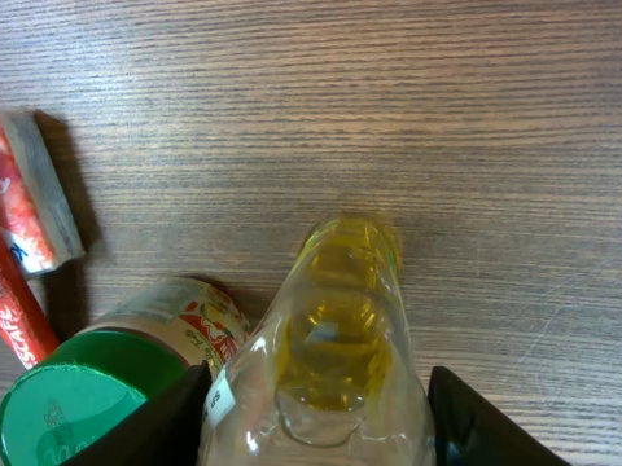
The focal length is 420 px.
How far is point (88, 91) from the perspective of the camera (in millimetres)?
196

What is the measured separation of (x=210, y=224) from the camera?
0.660 feet

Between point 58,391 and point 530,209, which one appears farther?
point 530,209

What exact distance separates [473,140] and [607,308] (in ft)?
0.317

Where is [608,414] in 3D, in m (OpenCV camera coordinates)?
(0.141, 0.086, 0.194)

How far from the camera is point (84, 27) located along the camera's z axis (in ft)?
0.620

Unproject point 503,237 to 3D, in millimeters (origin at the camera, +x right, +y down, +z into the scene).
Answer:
(85, 2, 182)

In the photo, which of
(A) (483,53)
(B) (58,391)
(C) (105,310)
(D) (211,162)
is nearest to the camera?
(B) (58,391)

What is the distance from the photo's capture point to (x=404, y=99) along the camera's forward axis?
17.5cm

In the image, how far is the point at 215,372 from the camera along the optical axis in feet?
0.529

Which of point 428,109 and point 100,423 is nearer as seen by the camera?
point 100,423

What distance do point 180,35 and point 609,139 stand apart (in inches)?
7.30

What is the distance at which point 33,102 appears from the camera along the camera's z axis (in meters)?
0.201

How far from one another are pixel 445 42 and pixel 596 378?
0.546 ft

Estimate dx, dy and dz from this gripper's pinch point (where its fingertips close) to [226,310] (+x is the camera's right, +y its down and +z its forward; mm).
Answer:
(-40, 0, 97)

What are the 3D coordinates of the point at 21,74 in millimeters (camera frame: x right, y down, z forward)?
(-137, -75, 199)

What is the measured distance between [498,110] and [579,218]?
0.058 m

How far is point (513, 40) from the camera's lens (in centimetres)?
16.4

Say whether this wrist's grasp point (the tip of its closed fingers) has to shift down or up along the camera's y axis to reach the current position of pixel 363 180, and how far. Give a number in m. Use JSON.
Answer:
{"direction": "up", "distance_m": 0.058}

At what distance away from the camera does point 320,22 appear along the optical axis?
174 mm

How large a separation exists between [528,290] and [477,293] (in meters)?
0.022

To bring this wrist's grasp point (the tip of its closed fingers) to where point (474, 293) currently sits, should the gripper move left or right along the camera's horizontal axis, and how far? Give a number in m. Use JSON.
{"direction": "right", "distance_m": 0.073}

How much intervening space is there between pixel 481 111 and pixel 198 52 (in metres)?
0.124

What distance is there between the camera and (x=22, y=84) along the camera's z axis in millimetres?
200

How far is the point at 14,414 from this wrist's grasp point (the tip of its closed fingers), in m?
0.109

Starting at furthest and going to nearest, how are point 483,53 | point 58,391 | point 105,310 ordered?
point 105,310 → point 483,53 → point 58,391

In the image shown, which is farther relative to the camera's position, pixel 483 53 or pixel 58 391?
pixel 483 53
